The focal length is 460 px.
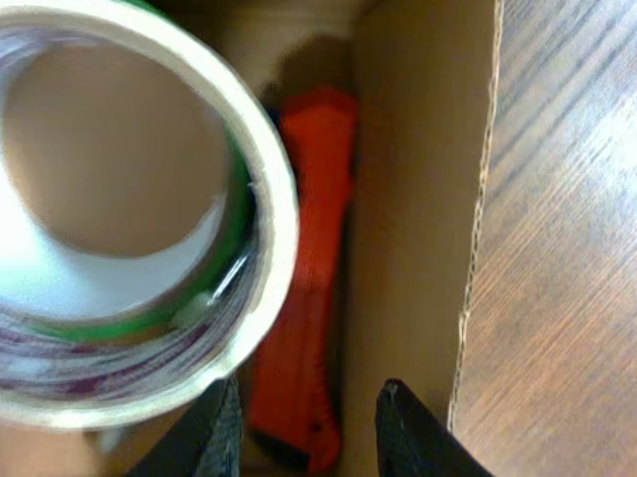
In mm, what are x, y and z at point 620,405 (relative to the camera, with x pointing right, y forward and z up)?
(150, 226, -83)

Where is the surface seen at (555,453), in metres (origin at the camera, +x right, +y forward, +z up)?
(0.119, 0.229, -0.108)

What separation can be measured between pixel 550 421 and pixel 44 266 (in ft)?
0.759

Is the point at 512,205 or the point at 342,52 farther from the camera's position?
the point at 512,205

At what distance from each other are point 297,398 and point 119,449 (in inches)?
3.21

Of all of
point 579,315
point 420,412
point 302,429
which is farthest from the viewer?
point 579,315

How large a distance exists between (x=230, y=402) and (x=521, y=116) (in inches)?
6.02

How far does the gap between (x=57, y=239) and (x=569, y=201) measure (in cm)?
20.0

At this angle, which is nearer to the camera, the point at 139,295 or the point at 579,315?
the point at 139,295

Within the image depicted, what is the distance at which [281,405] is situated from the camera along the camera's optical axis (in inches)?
7.10

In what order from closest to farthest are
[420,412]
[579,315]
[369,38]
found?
[420,412], [369,38], [579,315]

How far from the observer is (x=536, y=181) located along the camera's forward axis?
0.185 meters

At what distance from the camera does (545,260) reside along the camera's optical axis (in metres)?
0.196

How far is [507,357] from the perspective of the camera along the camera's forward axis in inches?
8.19

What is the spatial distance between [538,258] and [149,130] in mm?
163

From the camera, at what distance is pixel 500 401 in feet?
0.704

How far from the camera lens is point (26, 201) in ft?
0.520

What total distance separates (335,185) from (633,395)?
0.621ft

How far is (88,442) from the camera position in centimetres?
19.0

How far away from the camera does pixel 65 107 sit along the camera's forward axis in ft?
0.502

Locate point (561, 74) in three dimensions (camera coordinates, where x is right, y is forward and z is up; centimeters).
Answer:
(9.2, 17.4, 6.3)

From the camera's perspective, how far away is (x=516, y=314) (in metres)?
0.202

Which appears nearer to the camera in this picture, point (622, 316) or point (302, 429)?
point (302, 429)
